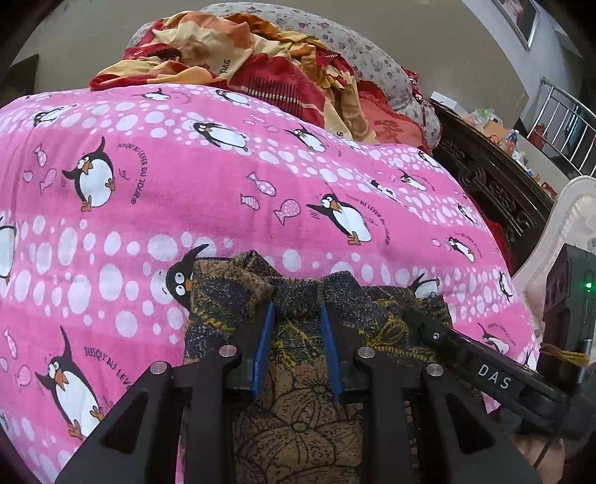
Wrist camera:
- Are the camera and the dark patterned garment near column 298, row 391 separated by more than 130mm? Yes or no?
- no
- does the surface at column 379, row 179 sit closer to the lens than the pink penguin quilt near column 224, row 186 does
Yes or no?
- no
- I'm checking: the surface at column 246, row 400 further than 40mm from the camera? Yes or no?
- yes
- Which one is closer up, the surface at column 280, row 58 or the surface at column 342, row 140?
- the surface at column 342, row 140
